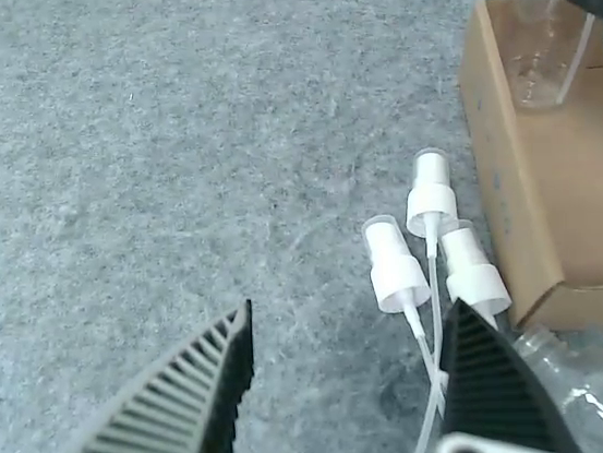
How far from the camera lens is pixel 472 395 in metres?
0.091

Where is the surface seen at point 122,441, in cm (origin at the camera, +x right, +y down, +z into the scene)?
(-3.0, 3.5, 8.1)

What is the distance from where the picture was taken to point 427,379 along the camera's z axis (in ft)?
0.671

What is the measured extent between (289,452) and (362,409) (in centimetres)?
3.4

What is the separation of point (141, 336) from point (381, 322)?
0.110 m

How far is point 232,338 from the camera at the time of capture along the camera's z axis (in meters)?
0.110

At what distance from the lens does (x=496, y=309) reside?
0.664ft

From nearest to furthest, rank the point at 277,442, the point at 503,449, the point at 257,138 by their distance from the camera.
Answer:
the point at 503,449 → the point at 277,442 → the point at 257,138

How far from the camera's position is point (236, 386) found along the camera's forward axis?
0.352 feet

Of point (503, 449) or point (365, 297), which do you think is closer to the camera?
point (503, 449)

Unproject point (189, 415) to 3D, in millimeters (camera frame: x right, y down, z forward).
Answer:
(-20, 33, 87)

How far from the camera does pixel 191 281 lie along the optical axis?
23.7 centimetres

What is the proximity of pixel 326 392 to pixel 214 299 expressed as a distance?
0.219ft

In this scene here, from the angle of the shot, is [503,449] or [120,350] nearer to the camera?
[503,449]

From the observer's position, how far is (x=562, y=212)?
0.236m

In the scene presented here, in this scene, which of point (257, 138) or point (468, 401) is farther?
point (257, 138)

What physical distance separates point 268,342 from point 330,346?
2.8cm

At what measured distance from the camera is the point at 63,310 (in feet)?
0.784

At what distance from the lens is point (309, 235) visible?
24.1 cm

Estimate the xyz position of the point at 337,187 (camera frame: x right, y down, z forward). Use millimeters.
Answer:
(19, -20, 253)

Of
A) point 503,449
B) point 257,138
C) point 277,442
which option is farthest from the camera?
point 257,138

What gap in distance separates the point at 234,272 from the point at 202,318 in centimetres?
2.6

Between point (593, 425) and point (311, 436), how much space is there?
0.106 m
